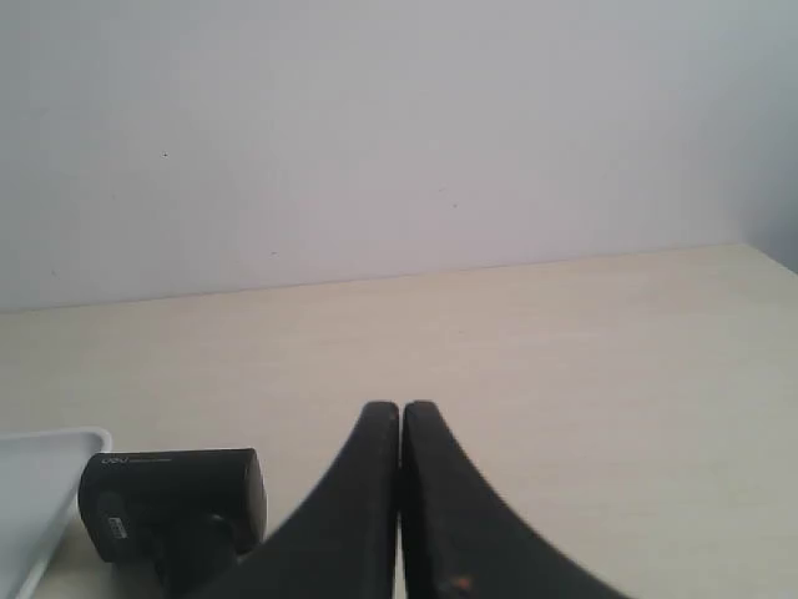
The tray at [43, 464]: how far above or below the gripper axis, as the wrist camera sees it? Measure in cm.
21.9 down
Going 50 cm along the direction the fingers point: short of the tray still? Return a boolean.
false
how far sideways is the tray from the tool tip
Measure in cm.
26.1 left
